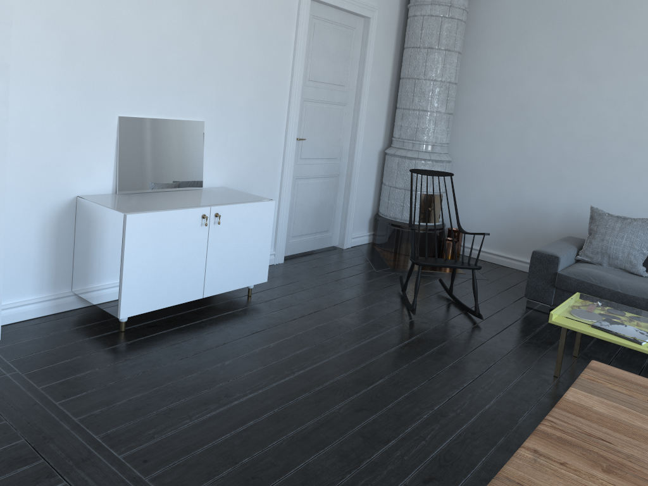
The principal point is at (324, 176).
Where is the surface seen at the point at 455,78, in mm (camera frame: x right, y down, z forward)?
(1359, -1019, 5767)

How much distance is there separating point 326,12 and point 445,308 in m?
2.79

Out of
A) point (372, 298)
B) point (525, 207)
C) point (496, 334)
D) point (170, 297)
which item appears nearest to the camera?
point (170, 297)

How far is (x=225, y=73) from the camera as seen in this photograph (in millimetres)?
4208

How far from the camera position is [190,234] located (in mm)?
3484

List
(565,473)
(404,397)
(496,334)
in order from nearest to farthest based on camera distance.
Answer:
(565,473)
(404,397)
(496,334)

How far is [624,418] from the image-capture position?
1497mm

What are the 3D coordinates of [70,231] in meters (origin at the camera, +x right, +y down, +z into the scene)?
(-1.57, 0.34, 3.46)

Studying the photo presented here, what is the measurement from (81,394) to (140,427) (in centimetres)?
41

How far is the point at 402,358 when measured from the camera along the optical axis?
3360 millimetres

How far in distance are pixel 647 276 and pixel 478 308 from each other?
1449mm

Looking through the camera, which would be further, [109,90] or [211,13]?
[211,13]

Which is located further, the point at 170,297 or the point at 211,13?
the point at 211,13

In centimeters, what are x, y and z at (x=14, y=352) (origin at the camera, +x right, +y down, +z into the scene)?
(-162, 92, 291)

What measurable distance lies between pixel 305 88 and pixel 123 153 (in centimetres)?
193

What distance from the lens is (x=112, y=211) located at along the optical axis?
319 centimetres

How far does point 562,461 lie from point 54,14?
3221 mm

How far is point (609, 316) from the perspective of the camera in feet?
35.8

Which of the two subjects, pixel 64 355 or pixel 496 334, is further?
pixel 496 334

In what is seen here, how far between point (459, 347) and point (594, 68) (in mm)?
3154

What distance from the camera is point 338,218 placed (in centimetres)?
577

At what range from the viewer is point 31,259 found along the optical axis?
3.29 meters

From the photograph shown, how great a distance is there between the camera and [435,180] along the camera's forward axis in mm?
5762
